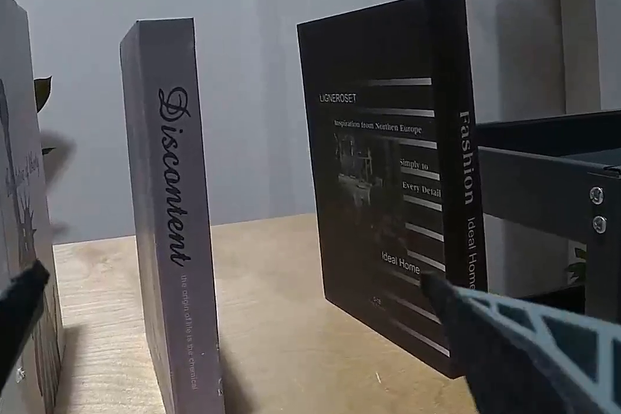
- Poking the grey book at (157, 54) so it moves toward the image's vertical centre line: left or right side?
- left
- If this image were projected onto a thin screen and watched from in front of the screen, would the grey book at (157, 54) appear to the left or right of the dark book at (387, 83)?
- left
